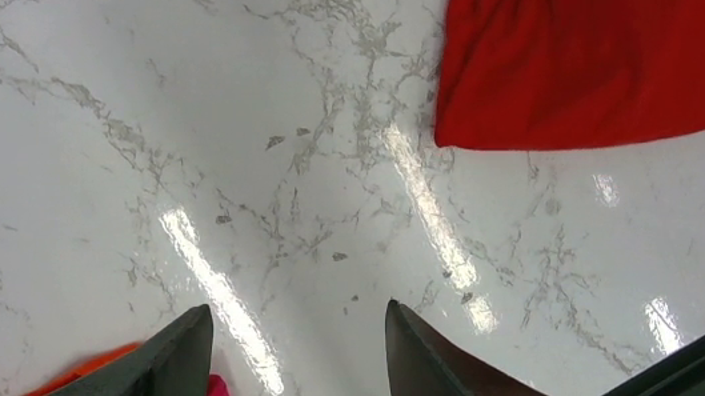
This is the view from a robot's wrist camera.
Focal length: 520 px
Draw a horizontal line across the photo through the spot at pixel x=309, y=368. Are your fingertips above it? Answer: Yes.
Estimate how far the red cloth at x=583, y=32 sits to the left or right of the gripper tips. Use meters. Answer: Something like 0.194 m to the right.
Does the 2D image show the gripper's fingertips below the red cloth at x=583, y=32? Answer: Yes.
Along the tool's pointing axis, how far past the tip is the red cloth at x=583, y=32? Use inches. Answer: The red cloth at x=583, y=32 is 10.2 in ahead.
